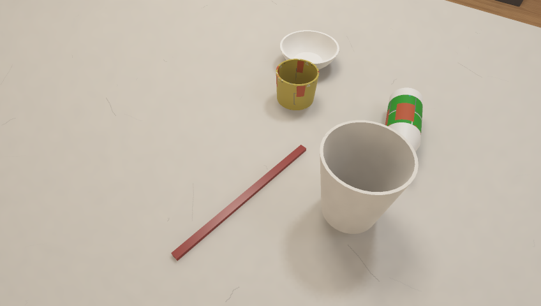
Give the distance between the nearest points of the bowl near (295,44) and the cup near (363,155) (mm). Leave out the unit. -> 193
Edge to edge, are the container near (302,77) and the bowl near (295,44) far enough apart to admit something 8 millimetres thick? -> yes
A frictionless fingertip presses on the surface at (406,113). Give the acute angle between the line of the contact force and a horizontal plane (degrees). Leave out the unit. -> 83
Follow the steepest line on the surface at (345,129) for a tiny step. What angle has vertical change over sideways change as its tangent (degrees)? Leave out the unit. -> 82
